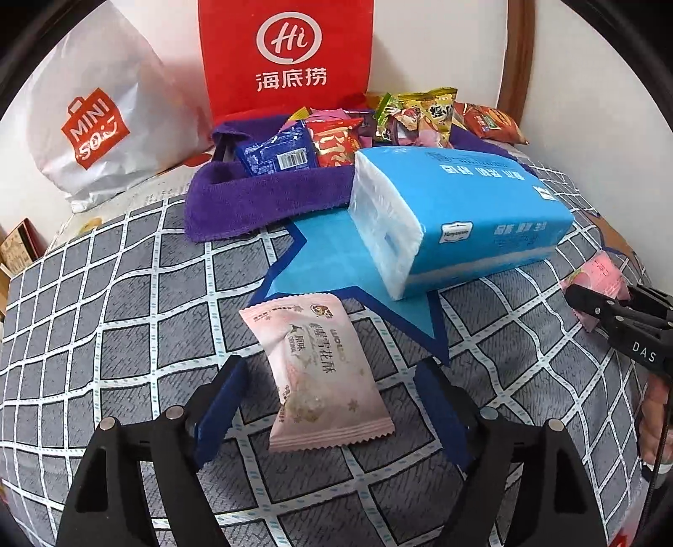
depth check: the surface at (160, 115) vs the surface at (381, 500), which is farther The surface at (160, 115) is farther.
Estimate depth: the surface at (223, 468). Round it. 8 centimeters from the camera.
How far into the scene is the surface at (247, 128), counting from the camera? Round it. It's roughly 28 centimeters from the lens.
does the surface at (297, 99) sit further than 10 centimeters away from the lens yes
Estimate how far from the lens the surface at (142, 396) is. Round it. Around 10 centimeters.
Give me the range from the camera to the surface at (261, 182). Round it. Estimated at 15 centimeters.
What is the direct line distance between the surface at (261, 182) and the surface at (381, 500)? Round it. They're about 18 centimeters apart.
